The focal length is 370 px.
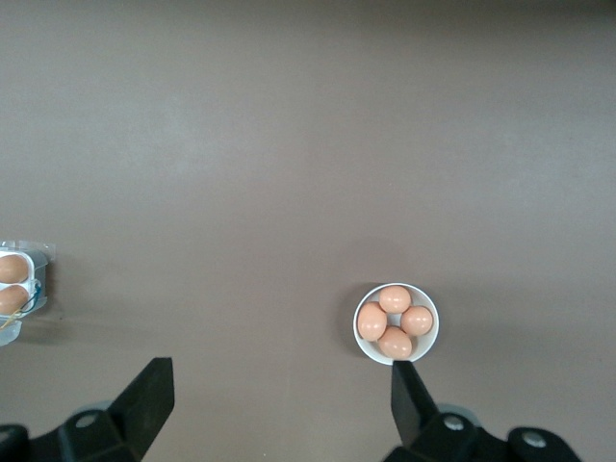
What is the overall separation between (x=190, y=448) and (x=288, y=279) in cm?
32.2

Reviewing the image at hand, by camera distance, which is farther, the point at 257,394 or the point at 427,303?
the point at 257,394

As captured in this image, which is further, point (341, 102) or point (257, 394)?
point (257, 394)

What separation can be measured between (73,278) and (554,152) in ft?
2.448

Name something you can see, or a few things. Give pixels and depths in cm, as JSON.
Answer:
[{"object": "box", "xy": [37, 279], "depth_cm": 55.0}, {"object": "bowl", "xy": [370, 347], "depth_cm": 53.1}]

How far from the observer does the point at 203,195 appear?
0.554 m

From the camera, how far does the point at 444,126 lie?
534mm

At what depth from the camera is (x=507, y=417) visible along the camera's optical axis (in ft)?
1.890

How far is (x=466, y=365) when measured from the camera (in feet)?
1.868

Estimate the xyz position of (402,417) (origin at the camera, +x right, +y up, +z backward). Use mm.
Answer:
(32, -65, -130)

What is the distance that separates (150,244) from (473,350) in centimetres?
51.8

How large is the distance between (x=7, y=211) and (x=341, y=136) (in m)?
0.520

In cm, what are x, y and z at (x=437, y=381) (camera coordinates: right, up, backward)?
(19.7, -23.1, -57.3)

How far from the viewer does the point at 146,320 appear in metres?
0.577

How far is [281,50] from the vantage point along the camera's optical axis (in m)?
0.529

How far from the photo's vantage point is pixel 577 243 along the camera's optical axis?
54.7 centimetres

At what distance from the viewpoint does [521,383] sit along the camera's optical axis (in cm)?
57.0
